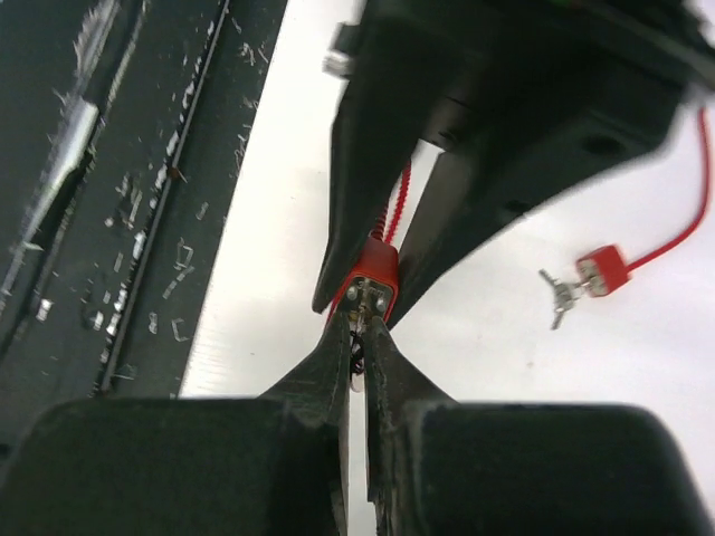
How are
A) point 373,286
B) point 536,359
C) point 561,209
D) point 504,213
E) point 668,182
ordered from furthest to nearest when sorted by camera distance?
1. point 668,182
2. point 561,209
3. point 536,359
4. point 373,286
5. point 504,213

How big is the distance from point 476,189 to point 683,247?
1.252 feet

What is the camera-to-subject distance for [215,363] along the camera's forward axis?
0.27m

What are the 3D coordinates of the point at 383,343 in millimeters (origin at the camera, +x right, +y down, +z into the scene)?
(6, 18, 114)

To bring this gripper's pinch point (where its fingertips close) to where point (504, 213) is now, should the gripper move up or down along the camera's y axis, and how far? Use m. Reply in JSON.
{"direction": "up", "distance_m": 0.035}

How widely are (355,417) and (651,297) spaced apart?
0.37 m

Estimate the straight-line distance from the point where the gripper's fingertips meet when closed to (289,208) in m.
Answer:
0.17

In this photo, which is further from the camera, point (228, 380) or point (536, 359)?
point (536, 359)

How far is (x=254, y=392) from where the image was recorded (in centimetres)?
26.8

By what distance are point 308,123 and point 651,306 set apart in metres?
0.32

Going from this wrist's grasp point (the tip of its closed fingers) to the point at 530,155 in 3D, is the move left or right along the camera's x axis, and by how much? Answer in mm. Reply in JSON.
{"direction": "right", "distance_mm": 40}

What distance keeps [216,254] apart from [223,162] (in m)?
0.07

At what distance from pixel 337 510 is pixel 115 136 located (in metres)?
0.28

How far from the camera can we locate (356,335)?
0.13 meters

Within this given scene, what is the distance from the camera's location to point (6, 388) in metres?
0.23

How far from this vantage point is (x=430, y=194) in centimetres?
16.4

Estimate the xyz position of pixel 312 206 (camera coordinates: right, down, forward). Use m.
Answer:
(-0.034, -0.046, 0.302)

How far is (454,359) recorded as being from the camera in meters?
0.31

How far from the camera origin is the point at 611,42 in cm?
8.3

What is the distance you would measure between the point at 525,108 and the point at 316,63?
0.25m

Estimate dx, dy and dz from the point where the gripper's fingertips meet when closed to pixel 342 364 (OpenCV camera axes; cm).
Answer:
(-0.4, 0.2, -5.0)

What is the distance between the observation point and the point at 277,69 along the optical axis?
31.4 cm

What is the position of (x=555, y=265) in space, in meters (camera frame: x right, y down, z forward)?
(0.157, -0.006, 0.351)

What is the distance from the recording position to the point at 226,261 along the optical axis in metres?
0.28

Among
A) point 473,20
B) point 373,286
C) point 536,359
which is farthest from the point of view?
point 536,359

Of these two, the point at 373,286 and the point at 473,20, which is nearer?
the point at 473,20

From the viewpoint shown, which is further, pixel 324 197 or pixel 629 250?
pixel 629 250
